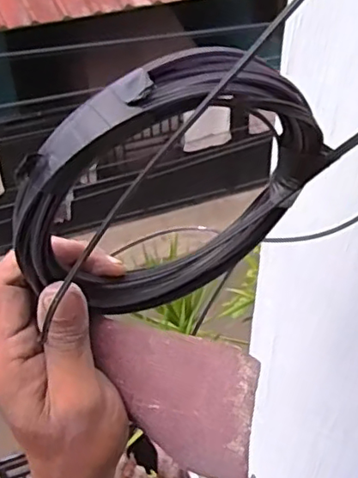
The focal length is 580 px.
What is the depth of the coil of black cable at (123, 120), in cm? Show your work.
Opposite edges: (30, 287), (297, 88)
Physical span ≈ 16.1 cm
Span in the image = sqrt((297 - 30)^2 + (287 - 88)^2) = 333 px
Distance from the camera = focal length * physical span / span in the image = 580 * 16.1 / 333 = 28.0 cm
